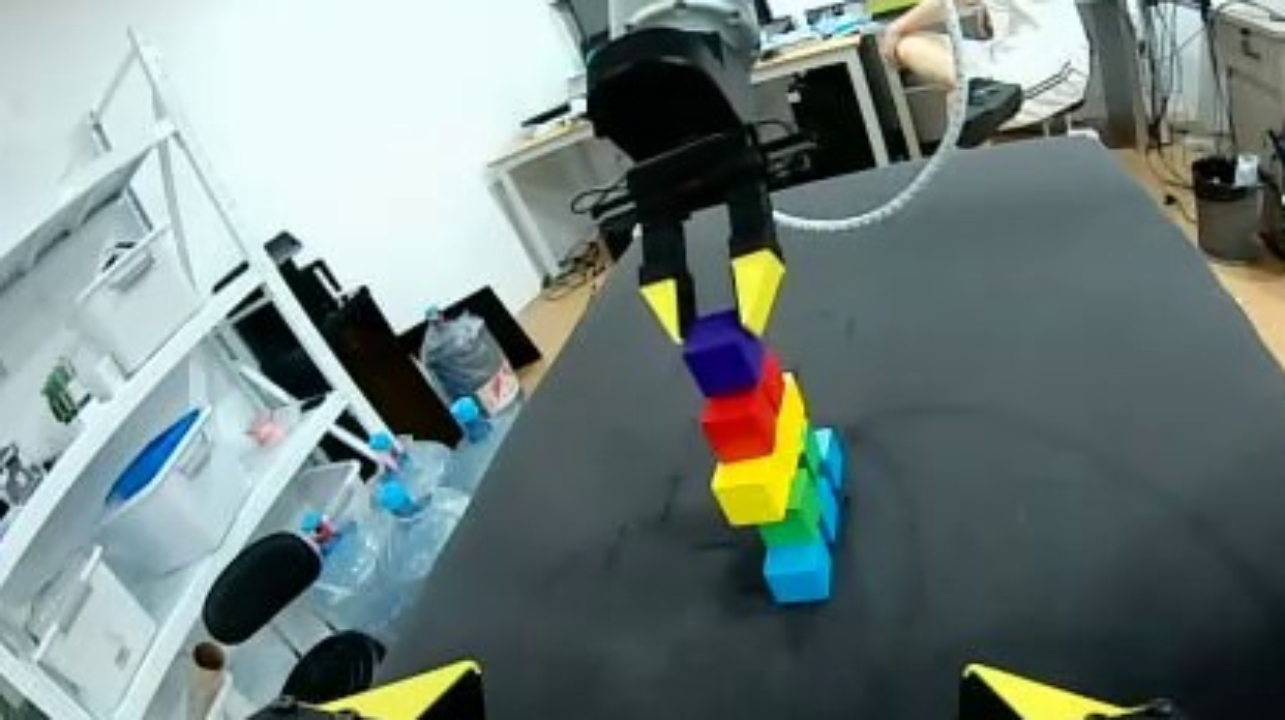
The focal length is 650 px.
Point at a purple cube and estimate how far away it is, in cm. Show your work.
Position in the image: (724, 358)
Edge pixels: (706, 318), (743, 393)
Size in pixels = sqrt((743 - 706)**2 + (393 - 318)**2) = 84 px
Real size ~ 4.2 cm
Distance from the camera = focal length * real size / size in pixels = 650 * 4.2 / 84 = 32.5 cm
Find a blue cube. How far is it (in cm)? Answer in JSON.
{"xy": [793, 569], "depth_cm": 35.2}
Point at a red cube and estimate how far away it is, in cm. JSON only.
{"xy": [737, 423], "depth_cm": 32.6}
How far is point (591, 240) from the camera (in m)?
3.402
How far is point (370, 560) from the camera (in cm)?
125.9
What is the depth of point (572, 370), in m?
0.693
